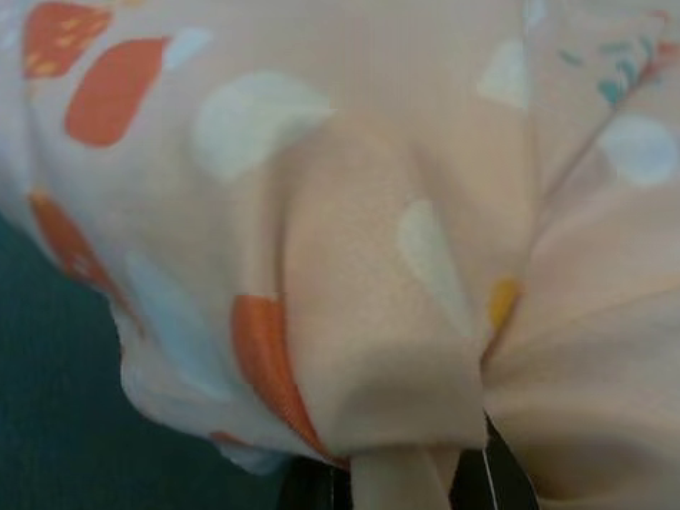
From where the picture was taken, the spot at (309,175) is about 2.7 inches away.
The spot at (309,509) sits 2.6 inches from the camera.
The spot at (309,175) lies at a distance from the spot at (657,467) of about 2.4 inches.
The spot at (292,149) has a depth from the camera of 2.8 inches.
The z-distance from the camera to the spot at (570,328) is 3.6 inches.
